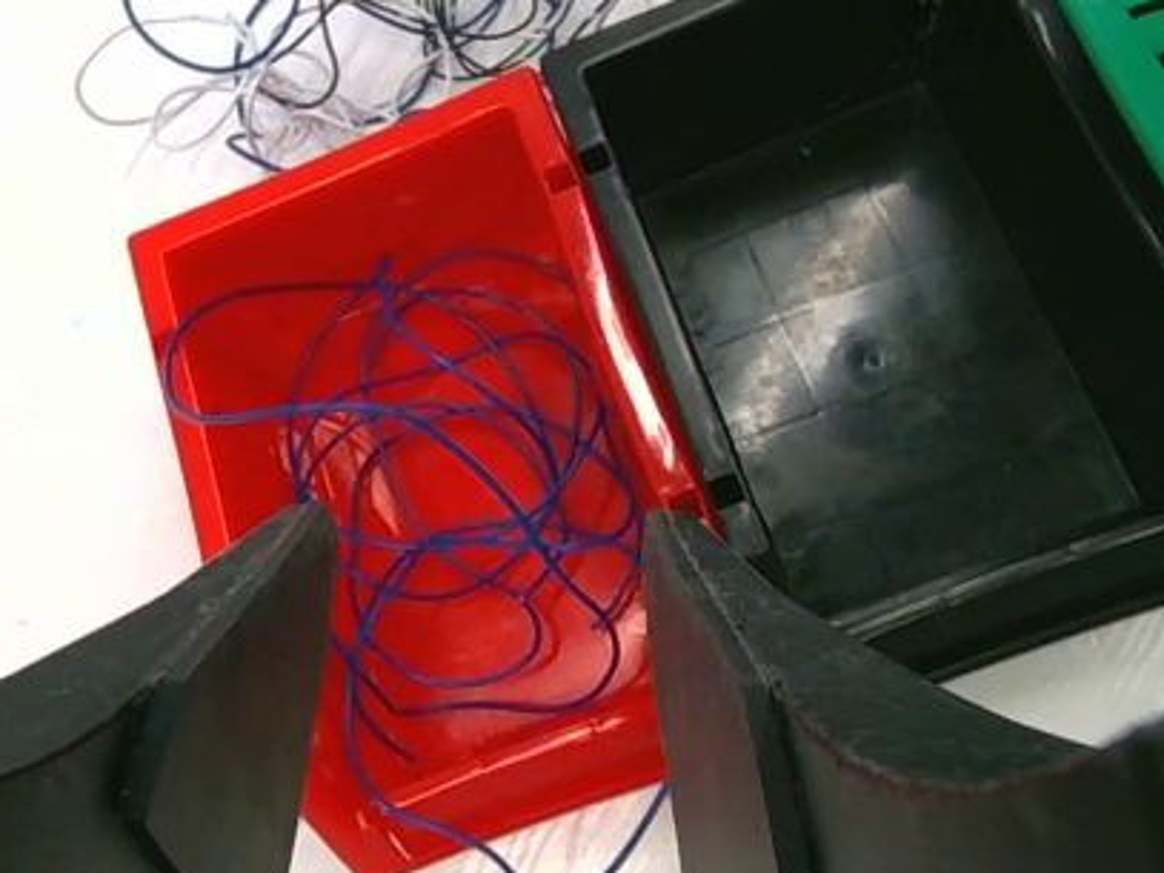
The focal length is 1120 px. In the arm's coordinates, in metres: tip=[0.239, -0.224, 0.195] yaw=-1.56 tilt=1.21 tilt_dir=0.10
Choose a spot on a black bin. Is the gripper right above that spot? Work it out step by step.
Black bin: at (962, 362)
Spot straight below the gripper: (659, 652)
Error right in the image: about 0.091 m
Error up in the image: about 0.078 m
Image right, in the arm's axes = (cos(yaw), sin(yaw)) = (cos(-1.56), sin(-1.56)) = (0.011, -1.000)
Image up, in the arm's axes = (-sin(yaw), cos(yaw)) = (1.000, 0.011)
Move = error right * image right + error up * image up = 0.091 * (0.011, -1.000) + 0.078 * (1.000, 0.011) = (0.079, -0.090) m
Goal = tip + move = (0.239, -0.224) + (0.079, -0.090) = (0.318, -0.314) m
Length of the move = sqrt(0.079^2 + (-0.090)^2) = 0.120 m
Lined up (within 0.02 m)? 0.120 >= 0.02, so no
